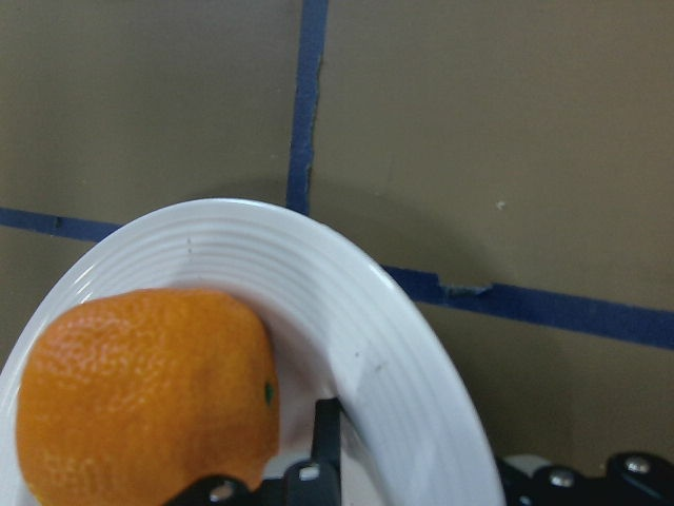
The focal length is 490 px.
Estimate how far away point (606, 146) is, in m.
0.127
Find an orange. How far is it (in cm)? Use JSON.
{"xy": [142, 395], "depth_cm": 13.8}
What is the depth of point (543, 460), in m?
0.138
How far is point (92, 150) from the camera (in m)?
0.224
